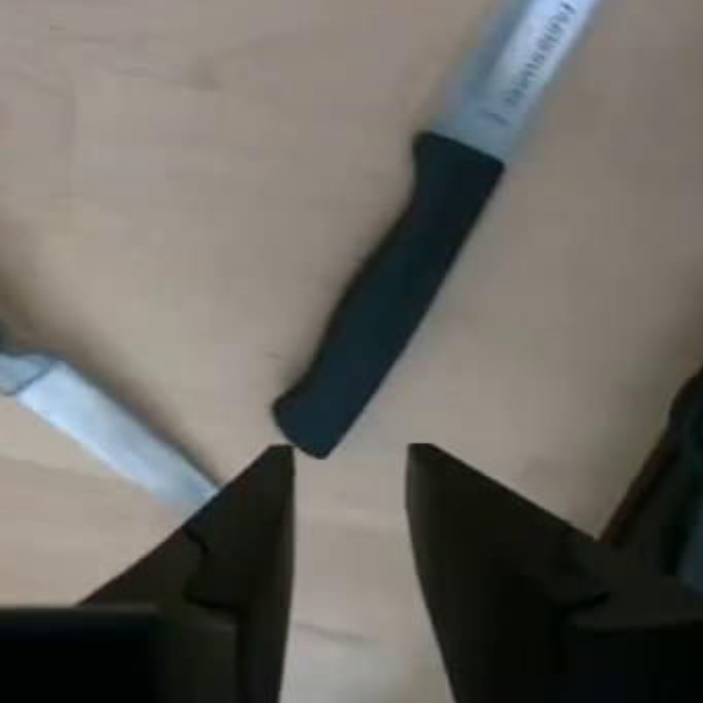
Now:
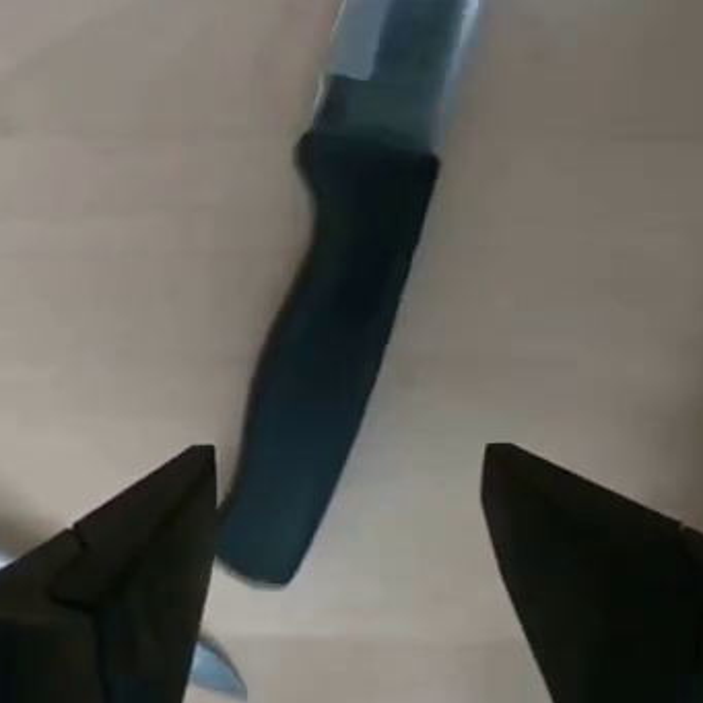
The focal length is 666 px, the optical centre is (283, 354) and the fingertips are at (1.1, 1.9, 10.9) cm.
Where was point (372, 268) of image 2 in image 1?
[444, 234]
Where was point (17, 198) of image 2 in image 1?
[208, 137]
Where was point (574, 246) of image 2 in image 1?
[582, 245]
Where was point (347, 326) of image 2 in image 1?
[412, 276]
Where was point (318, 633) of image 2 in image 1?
[333, 510]
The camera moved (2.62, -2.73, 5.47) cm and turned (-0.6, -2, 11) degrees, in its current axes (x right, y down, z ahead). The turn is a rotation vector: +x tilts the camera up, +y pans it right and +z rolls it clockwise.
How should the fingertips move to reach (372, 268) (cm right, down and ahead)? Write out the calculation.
Match in image 1: (444, 234)
Lens distortion: small
Without the rotation = (444, 234) rotated by (0.6, 2, -11) degrees = (442, 195)
Shift in y = 195 - 268 = -73 px
Pixels from centre = 195 - 354 = -159 px
Depth = (focal length × move down - pixels from centre × move ahead) / shift = (666 × (-2.73) - (-159) × 5.47) / (-73) = (-1818.18 - (-869.73)) / (-73) = -948.45 / (-73) = 13.0 cm
Right of the camera = (x - centre x) × depth / focal length = (372 - 283) × 13.0 / 666 = 1.7 cm
Down from the camera = (y - centre y) × depth / focal length = (268 - 354) × 13.0 / 666 = -1.7 cm
From the fingertips = (right, down, depth) - fingertips = (1.7, -1.7, 13.0) - (1.1, 1.9, 10.9) = (0.6, -3.6, 2.1) cm
Would closing now pinch that exact spot? no
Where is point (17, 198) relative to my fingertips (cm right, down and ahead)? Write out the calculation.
Match in image 1: (208, 137)
Lens distortion: small
Without the rotation = (208, 137) rotated by (0.6, 2, -11) degrees = (191, 146)
Shift in x = 191 - 17 = 174 px
Pixels from centre = 191 - 283 = -92 px
Depth = (focal length × move right - pixels from centre × move ahead) / shift = (666 × 2.62 - (-92) × 5.47) / 174 = (1744.92 - (-503.24)) / 174 = 2248.16 / 174 = 12.9 cm
Right of the camera = (x - centre x) × depth / focal length = (17 - 283) × 12.9 / 666 = -5.2 cm
Down from the camera = (y - centre y) × depth / focal length = (198 - 354) × 12.9 / 666 = -3.0 cm
From the fingertips = (right, down, depth) - fingertips = (-5.2, -3.0, 12.9) - (1.1, 1.9, 10.9) = (-6.3, -4.9, 2.0) cm
Would closing now pinch that exact spot? no
